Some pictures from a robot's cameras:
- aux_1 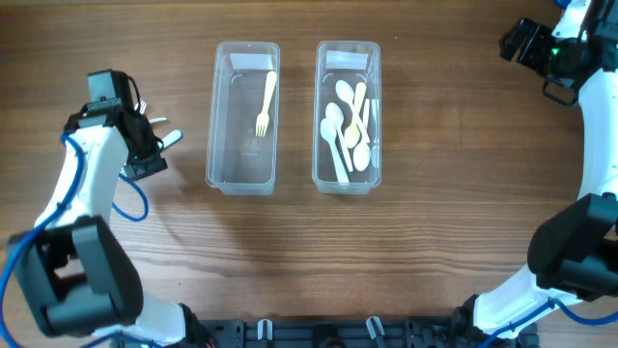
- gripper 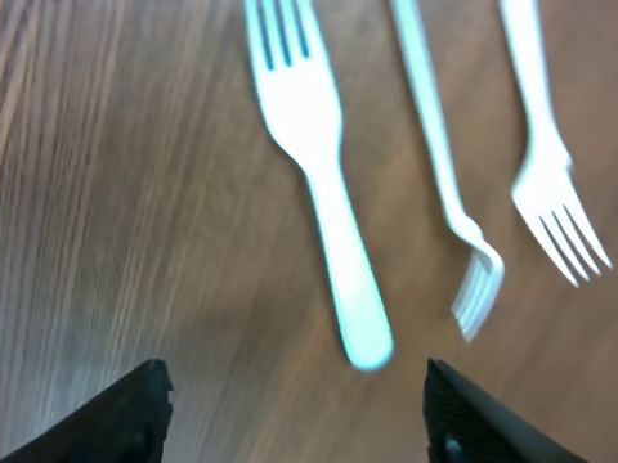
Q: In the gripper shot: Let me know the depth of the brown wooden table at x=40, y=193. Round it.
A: 0.13 m
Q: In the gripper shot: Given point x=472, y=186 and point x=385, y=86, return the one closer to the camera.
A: point x=385, y=86
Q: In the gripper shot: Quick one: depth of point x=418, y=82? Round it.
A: 0.16 m
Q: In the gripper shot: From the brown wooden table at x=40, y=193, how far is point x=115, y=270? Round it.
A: 0.04 m
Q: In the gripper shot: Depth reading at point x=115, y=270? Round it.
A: 0.15 m
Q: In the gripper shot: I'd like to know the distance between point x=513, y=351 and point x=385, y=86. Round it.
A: 0.17 m
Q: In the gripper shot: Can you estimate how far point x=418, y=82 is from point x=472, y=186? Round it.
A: 0.05 m
